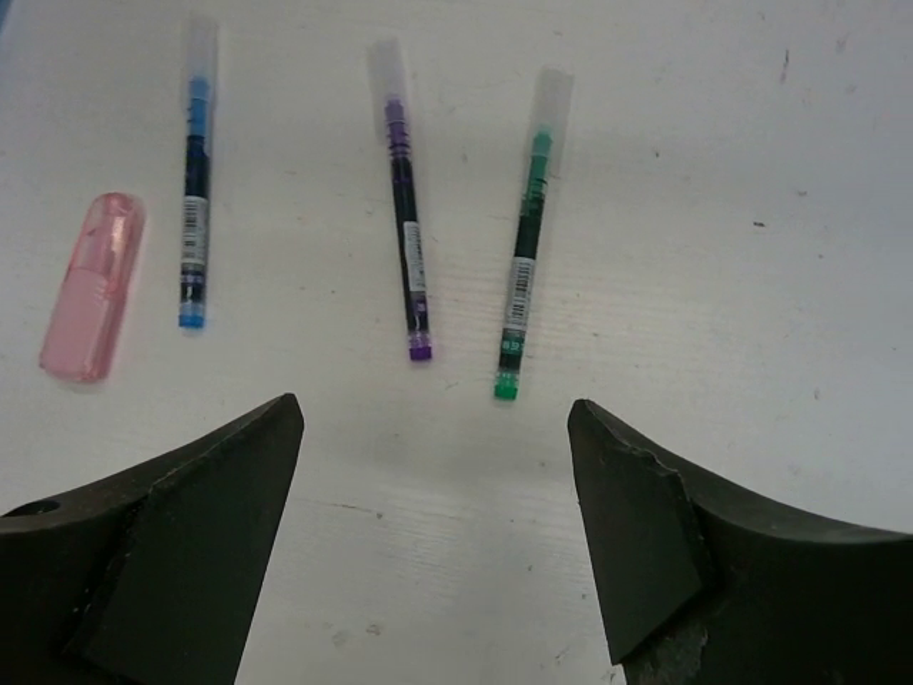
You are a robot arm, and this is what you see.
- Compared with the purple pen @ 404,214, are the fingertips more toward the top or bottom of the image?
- The fingertips are closer to the bottom edge than the purple pen @ 404,214.
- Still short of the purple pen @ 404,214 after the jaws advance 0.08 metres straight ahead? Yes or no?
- Yes
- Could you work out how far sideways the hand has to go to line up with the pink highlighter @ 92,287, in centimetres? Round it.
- About 15 centimetres to the left, I think.
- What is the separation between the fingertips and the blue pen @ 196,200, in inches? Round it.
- Estimated at 7 inches.
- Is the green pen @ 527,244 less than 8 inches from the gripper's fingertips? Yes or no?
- Yes
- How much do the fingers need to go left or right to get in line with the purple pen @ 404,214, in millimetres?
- From here, 17 millimetres to the left.
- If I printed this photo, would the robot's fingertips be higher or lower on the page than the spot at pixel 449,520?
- In the photo, the robot's fingertips appear higher than the spot at pixel 449,520.
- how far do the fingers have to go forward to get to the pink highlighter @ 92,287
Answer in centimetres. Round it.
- 9 centimetres from the fingertips.
